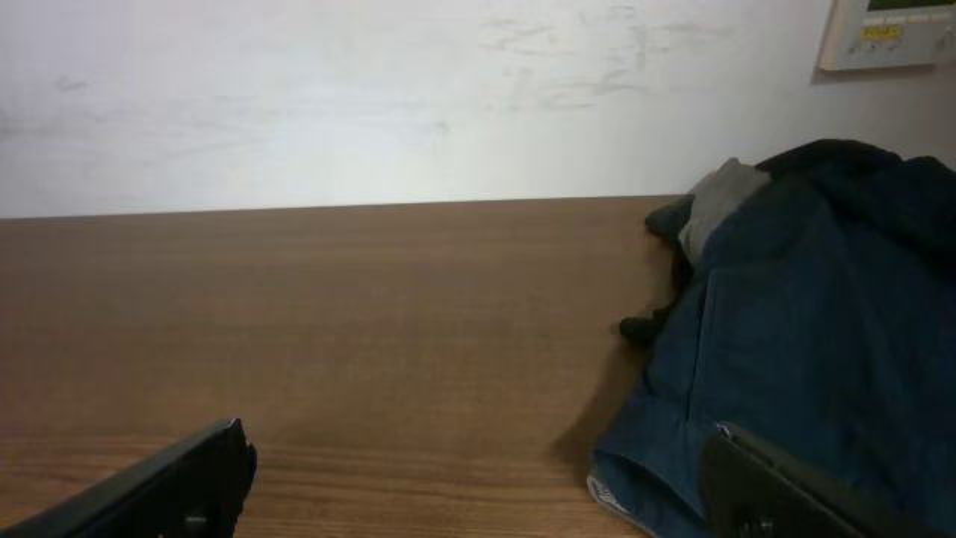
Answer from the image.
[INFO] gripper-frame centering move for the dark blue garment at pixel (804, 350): 194 mm to the right; 91 mm down.
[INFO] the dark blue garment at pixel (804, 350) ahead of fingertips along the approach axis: 168 mm.
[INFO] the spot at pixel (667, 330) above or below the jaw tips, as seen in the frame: Above.
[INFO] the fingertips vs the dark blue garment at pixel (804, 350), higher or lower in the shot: Lower.
